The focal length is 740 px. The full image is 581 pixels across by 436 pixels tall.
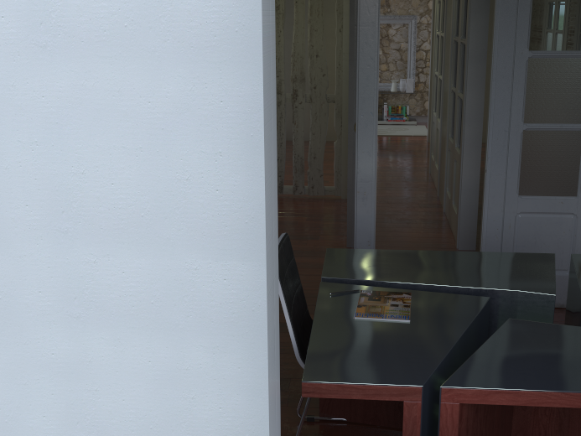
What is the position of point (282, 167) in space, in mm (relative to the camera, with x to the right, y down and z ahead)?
(-85, -521, 7615)

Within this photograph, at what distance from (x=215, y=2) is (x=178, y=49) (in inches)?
5.4

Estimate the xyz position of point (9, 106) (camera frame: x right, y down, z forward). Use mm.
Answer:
(-662, -264, 1761)

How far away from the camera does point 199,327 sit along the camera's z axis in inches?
73.3

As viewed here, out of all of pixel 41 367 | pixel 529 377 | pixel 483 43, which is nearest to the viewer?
pixel 41 367

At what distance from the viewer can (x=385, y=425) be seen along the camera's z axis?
3.40 meters

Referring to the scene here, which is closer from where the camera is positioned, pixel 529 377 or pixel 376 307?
pixel 529 377

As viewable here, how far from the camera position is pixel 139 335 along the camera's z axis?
1886 millimetres

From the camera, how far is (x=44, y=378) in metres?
1.95

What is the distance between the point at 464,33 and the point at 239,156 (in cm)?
477

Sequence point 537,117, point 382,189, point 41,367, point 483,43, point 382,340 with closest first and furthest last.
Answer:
point 41,367
point 382,340
point 537,117
point 483,43
point 382,189

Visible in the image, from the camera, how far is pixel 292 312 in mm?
2956

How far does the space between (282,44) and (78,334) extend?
5.76 meters

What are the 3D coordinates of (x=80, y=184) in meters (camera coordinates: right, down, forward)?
(-0.50, -0.08, 1.79)

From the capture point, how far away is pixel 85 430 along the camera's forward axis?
1977mm

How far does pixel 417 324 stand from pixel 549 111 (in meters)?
2.15

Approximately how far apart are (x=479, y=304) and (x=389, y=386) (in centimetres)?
82

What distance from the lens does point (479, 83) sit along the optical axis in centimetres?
557

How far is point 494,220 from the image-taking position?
4620 millimetres

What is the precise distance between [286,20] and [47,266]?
9.28m

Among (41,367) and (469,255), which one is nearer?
(41,367)

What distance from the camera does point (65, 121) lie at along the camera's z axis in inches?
69.2

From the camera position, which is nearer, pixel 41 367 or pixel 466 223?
pixel 41 367
